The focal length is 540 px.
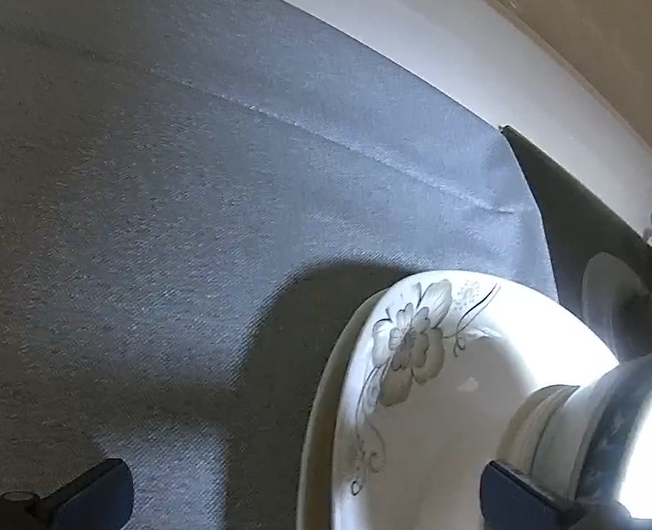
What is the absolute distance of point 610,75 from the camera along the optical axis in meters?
0.41

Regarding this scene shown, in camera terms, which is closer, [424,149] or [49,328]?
[49,328]

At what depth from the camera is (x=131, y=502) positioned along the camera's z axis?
12.2 cm

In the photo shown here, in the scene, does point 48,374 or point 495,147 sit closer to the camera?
point 48,374

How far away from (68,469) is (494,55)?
0.38 meters

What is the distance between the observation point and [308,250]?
0.748 ft

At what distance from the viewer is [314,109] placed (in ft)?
0.87

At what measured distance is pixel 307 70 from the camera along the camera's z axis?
0.28 metres

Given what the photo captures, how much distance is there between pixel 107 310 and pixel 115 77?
0.10 m

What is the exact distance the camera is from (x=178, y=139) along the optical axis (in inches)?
8.30

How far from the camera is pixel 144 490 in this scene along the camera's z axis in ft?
0.49

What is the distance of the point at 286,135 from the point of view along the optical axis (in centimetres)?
24.7

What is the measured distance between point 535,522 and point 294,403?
111 mm

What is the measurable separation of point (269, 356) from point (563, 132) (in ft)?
1.18

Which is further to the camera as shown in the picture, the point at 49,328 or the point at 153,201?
the point at 153,201

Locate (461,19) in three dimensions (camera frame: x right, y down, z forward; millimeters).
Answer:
(95, -176, 349)

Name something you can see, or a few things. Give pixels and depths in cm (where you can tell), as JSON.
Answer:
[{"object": "grey cloth", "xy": [33, 178], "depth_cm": 16.9}, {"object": "blue-patterned band", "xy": [613, 423]}]

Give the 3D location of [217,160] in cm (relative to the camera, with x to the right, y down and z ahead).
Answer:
(-4.4, -4.4, 21.8)
